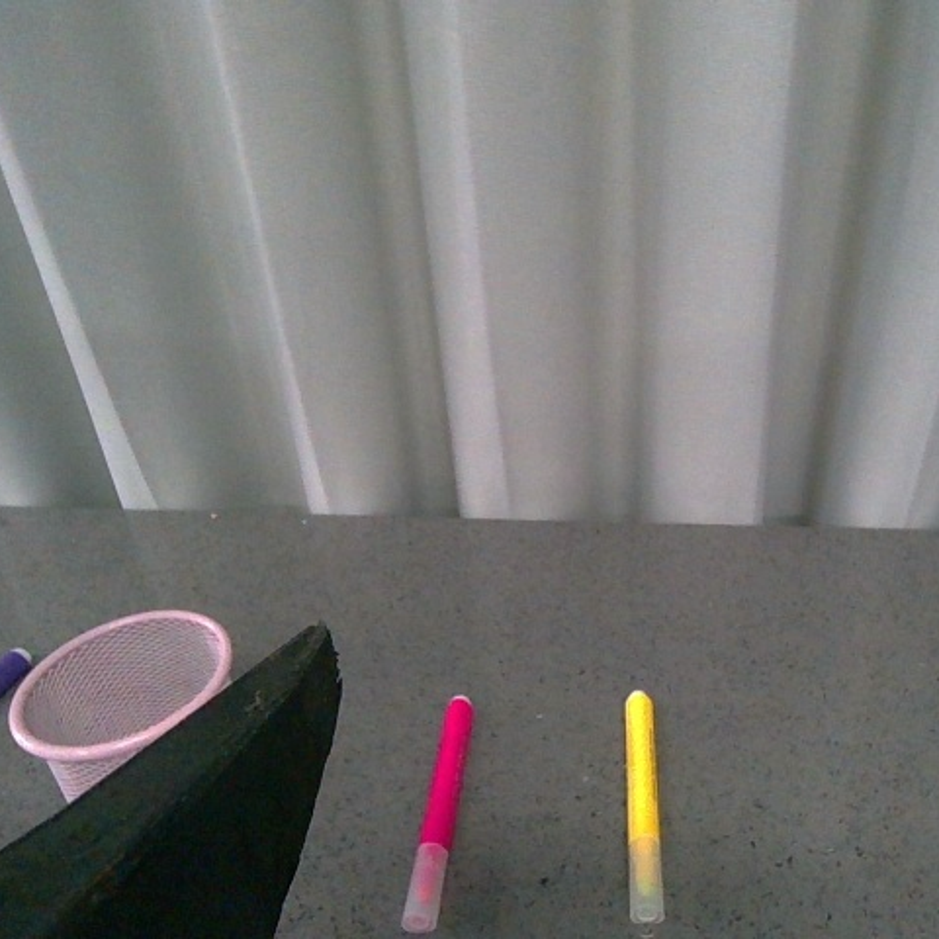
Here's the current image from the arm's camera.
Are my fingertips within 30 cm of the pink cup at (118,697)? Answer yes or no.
No.
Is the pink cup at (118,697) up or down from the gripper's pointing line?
Down.
